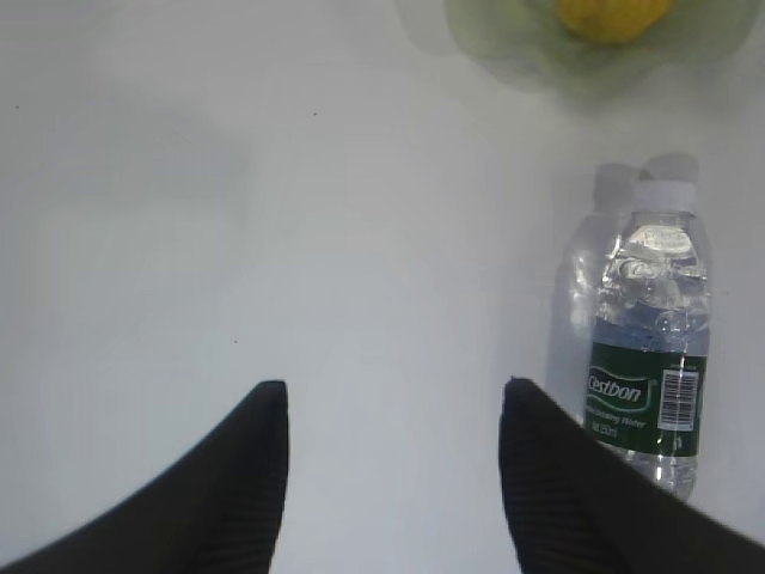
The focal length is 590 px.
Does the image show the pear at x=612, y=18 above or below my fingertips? In the image, the pear at x=612, y=18 is above the fingertips.
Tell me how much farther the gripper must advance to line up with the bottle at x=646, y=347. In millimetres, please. Estimated 178 millimetres.
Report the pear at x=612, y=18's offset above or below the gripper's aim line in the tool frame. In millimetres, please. You'd move 84 millimetres up.
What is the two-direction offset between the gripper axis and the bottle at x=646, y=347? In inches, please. Shift 5.4 inches right and 3.1 inches down.
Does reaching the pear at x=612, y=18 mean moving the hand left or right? From what I can see, right.
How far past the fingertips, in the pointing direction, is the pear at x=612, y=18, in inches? Close to 10.0 inches.
